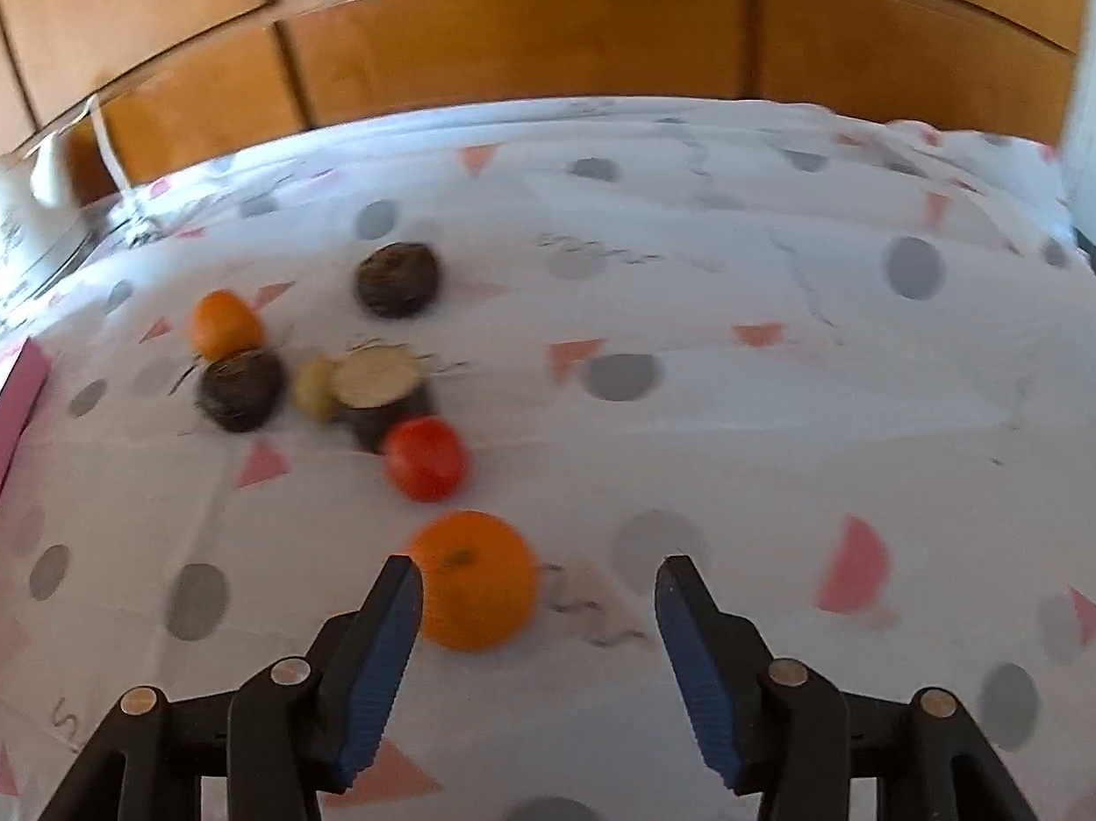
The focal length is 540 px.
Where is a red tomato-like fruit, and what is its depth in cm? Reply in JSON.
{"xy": [425, 458], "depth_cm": 17.2}
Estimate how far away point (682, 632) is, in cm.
9.5
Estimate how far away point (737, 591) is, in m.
0.150
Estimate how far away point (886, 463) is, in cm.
17.0
